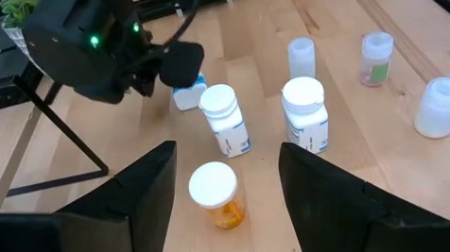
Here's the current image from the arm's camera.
If the items were numbered upward starting from the bottom of the picture, which of the white bottle at [305, 111] or the white cap at [213, 182] gets the larger number? Answer: The white bottle.
If the white cap at [213, 182] started tipping sideways toward the white bottle at [305, 111], which side of the white cap at [213, 182], left or right as the camera sees it, would need a brace? Answer: Right.
Which way should a wrist camera swing, right or left, to re-center its view from the white cap at [213, 182] to the white bottle at [305, 111]? Answer: Right.
